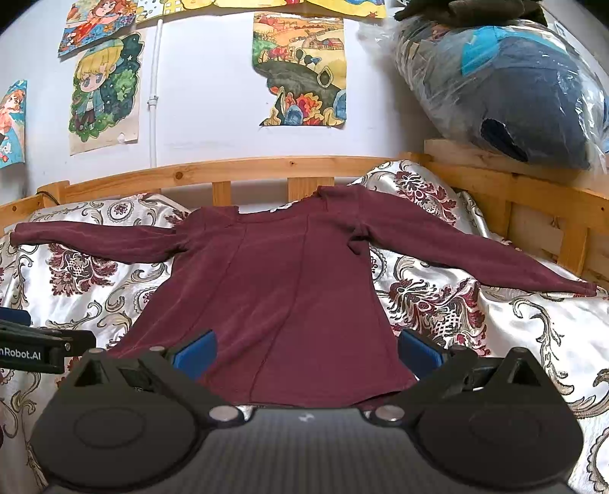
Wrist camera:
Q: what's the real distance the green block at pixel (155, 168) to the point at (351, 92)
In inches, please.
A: I can't see the green block here.
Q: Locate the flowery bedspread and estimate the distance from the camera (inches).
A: (474, 334), 10.5 inches
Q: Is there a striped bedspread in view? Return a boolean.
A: false
